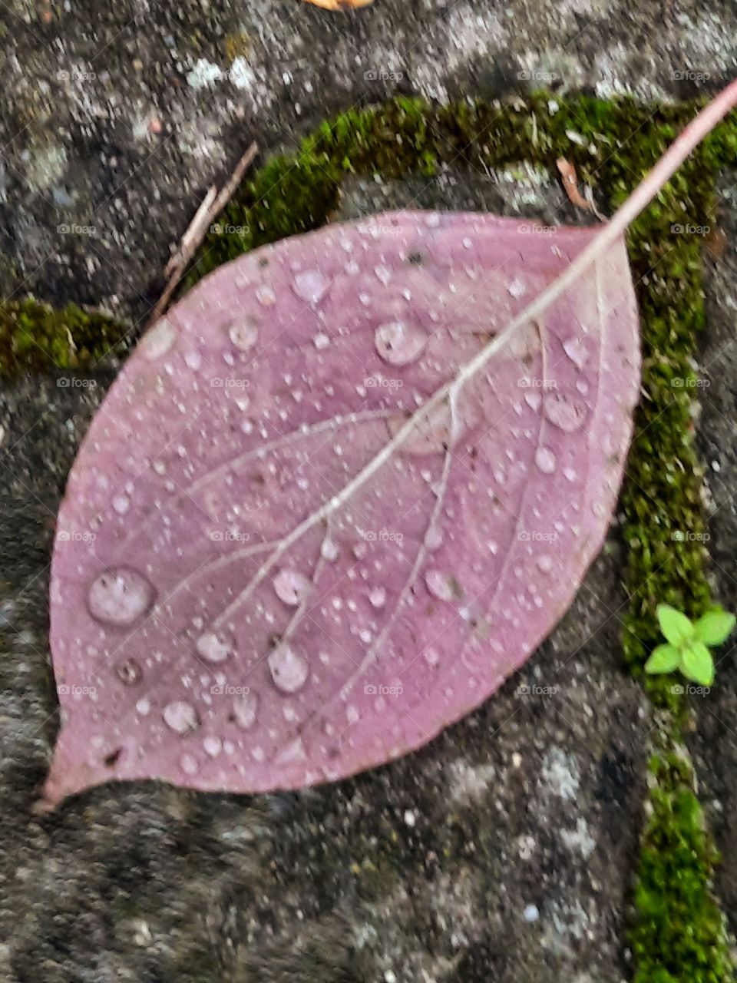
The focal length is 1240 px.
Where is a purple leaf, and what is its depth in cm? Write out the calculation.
Location: (334, 501)
Edge pixels: (44, 792), (619, 241)
Apparent span = √((619 - 44)² + (792 - 241)²) = 796 px
Physical span ≈ 7.6 cm
Distance from the camera = focal length · physical span / apparent span = 1240 · 7.6 / 796 = 11.8 cm
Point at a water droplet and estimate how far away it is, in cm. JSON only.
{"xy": [120, 597], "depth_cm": 11.7}
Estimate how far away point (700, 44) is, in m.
0.13
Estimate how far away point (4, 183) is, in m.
0.13
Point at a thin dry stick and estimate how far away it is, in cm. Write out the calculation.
Location: (199, 230)
Edge pixels: (148, 325), (252, 143)
Apparent span = √((252 - 148)² + (325 - 143)²) = 210 px
Physical span ≈ 2.1 cm
Distance from the camera = focal length · physical span / apparent span = 1240 · 2.1 / 210 = 12.4 cm
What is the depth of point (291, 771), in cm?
11.7
